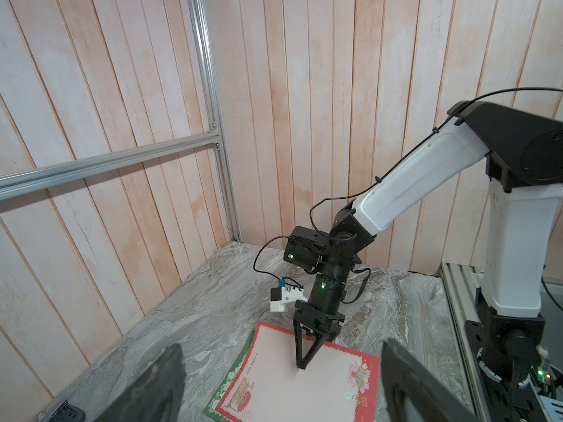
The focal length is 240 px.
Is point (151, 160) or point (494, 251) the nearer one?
point (494, 251)

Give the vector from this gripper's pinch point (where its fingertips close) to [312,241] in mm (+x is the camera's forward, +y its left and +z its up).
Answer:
(330, -56, 0)

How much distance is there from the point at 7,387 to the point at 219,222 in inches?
22.40

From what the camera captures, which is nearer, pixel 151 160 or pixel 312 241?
pixel 312 241

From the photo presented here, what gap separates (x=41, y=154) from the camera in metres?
0.430

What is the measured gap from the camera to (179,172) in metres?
0.691

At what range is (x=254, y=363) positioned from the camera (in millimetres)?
467

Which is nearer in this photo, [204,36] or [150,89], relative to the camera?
[150,89]

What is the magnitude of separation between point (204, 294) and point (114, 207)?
304mm

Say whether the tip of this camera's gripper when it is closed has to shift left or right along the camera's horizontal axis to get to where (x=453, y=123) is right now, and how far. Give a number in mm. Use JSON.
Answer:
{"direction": "right", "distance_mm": 216}

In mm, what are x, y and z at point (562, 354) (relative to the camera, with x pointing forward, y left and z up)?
(420, -512, -244)

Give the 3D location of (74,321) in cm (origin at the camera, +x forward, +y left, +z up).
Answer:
(47.5, 41.9, -21.0)

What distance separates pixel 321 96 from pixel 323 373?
0.616 metres

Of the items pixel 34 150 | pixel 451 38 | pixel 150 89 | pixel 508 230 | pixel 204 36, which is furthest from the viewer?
pixel 204 36

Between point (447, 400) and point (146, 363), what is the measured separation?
1.943 feet

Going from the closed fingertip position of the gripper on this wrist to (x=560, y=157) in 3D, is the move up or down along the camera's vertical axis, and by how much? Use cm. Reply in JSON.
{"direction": "up", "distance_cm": 10.8}

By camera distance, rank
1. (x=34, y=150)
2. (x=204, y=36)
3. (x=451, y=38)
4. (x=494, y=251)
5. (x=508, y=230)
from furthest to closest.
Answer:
1. (x=204, y=36)
2. (x=451, y=38)
3. (x=34, y=150)
4. (x=494, y=251)
5. (x=508, y=230)

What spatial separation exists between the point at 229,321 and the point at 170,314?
16.3cm

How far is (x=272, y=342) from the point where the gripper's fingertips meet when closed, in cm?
46.1

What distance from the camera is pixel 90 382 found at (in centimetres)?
46.3

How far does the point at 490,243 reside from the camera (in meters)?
0.348

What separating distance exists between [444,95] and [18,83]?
826 millimetres

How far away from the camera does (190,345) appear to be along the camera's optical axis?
0.517 meters

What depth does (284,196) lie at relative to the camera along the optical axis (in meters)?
0.799

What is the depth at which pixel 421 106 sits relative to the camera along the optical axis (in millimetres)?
569

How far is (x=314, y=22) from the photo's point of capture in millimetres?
599

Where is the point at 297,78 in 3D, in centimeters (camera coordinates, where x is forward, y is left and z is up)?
(65.9, -4.3, 34.1)
